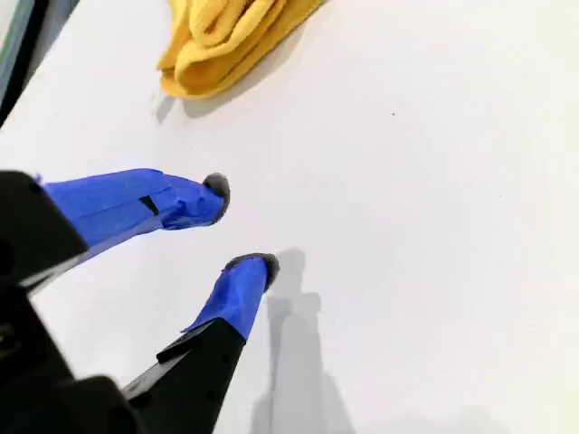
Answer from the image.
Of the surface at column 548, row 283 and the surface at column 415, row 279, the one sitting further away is the surface at column 415, row 279.
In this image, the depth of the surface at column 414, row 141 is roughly 145 mm.
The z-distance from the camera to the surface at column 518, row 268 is 116 mm.
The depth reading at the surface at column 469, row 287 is 123 mm.
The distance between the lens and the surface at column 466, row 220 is 128 mm.
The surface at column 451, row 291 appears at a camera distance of 126 mm.
